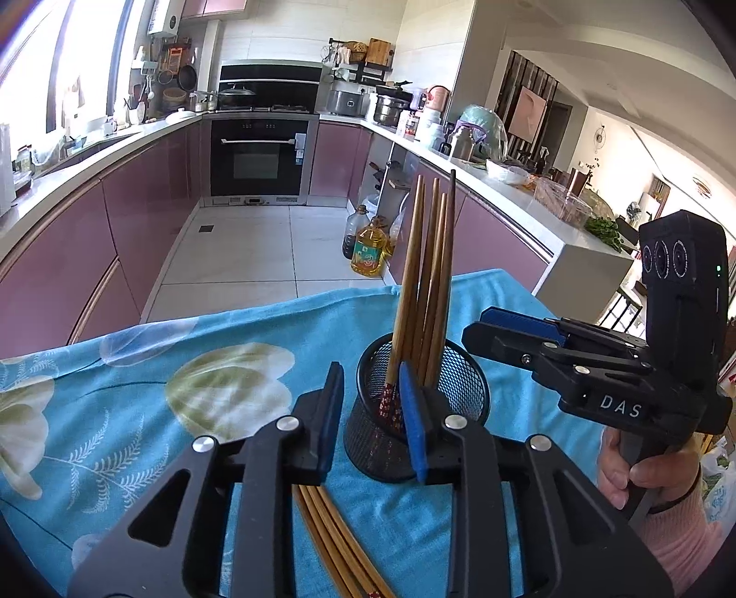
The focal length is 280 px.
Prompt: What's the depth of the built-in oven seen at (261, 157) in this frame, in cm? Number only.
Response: 186.2

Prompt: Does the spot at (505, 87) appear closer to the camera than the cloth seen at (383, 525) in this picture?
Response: no

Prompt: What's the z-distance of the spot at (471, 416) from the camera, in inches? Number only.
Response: 6.6

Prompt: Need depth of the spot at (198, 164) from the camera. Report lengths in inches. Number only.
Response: 66.3

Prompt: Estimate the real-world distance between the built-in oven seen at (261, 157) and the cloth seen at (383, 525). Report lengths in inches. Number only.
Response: 89.4

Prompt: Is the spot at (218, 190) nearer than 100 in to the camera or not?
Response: yes

